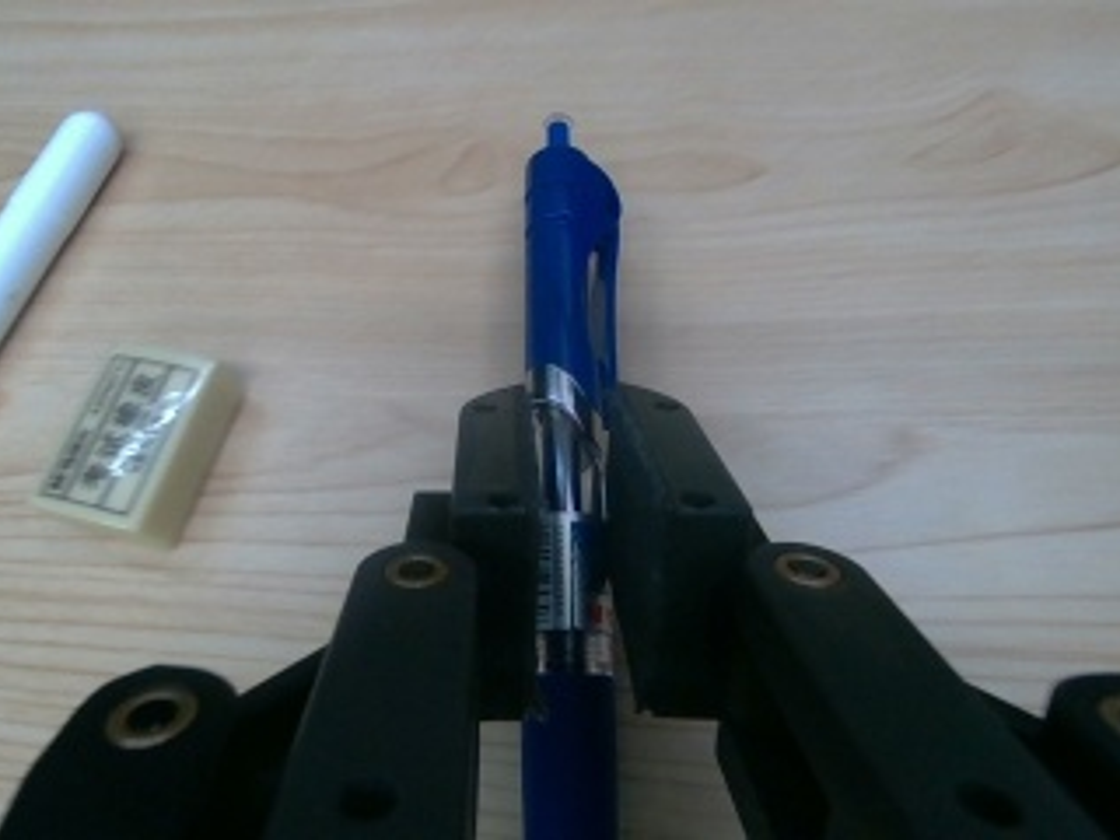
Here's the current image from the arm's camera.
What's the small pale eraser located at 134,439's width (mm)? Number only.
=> 23
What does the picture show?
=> A black gripper holds a blue retractable pen over a light wood-grain surface, with a pale eraser and a white rounded stick-like object to the left.
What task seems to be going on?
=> Gripping a blue pen
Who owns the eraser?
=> Can't tell from the photo
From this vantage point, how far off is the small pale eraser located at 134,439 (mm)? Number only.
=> 126
